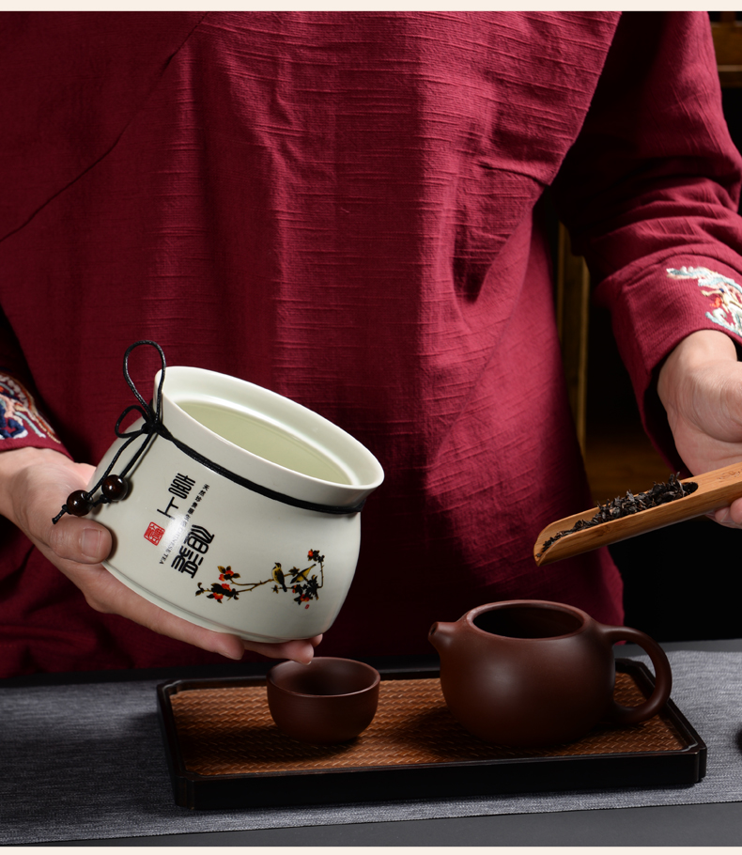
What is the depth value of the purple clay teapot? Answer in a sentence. The depth is 0.764 meters.
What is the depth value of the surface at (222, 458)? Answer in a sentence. The depth is 0.710 meters.
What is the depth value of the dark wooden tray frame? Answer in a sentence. The depth is 0.751 meters.
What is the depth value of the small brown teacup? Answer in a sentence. The depth is 0.773 meters.
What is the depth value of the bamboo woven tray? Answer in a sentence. The depth is 0.784 meters.
